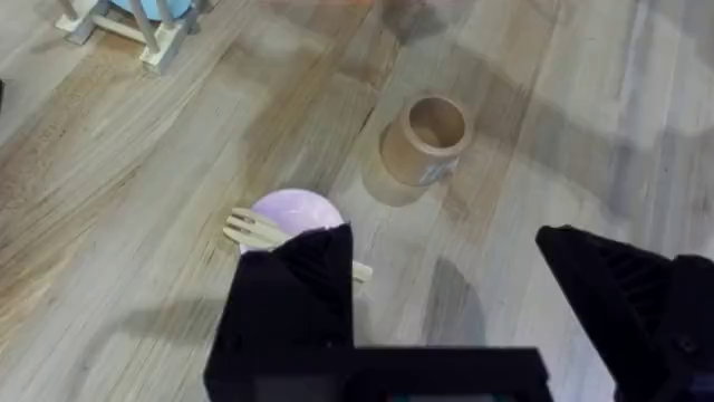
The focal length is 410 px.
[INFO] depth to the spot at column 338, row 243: 18.0 cm
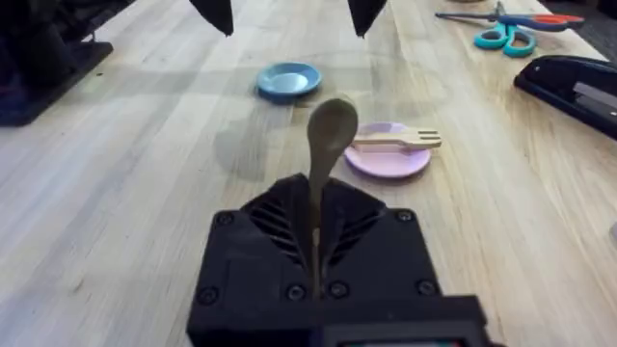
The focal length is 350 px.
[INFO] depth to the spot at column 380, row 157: 32.7 cm
